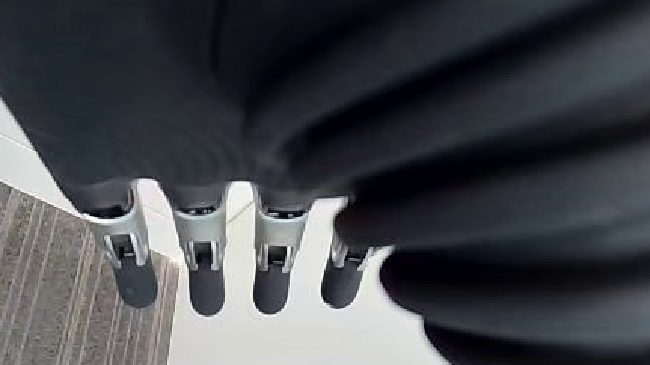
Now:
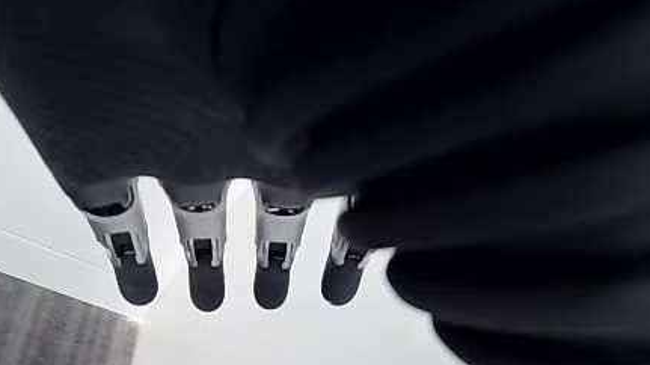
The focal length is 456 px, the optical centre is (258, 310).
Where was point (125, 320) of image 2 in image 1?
[169, 262]
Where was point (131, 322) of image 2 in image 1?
[174, 264]
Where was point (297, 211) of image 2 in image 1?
on the gripper
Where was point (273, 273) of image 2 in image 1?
on the gripper
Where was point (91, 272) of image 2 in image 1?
[147, 217]
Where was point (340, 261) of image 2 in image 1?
on the gripper
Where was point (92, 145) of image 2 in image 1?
on the gripper
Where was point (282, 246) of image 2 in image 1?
on the gripper
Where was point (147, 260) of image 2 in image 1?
on the gripper
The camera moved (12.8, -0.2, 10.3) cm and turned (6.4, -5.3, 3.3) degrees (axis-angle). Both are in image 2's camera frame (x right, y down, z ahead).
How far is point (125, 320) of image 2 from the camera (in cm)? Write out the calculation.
Same point in image 1: (169, 262)
Lens distortion: small
With the camera's turn undone = (169, 262) rotated by (-6.4, 5.3, -3.3) degrees = (211, 317)
Shift in x = 211 - 125 = 86 px
Pixels from centre = 211 - 258 = -47 px
Depth = (focal length * move right - pixels from centre * move ahead) / shift = (456 * 12.8 - (-47) * 10.3) / 86 = (5836.8 - (-484.1)) / 86 = 6320.9 / 86 = 73.5 cm
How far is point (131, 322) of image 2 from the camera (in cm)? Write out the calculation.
Same point in image 1: (174, 264)
Lens distortion: small
With the camera's turn undone = (174, 264) rotated by (-6.4, 5.3, -3.3) degrees = (216, 319)
Shift in x = 216 - 131 = 85 px
Pixels from centre = 216 - 258 = -42 px
Depth = (focal length * move right - pixels from centre * move ahead) / shift = (456 * 12.8 - (-42) * 10.3) / 85 = (5836.8 - (-432.6)) / 85 = 6269.4 / 85 = 73.8 cm
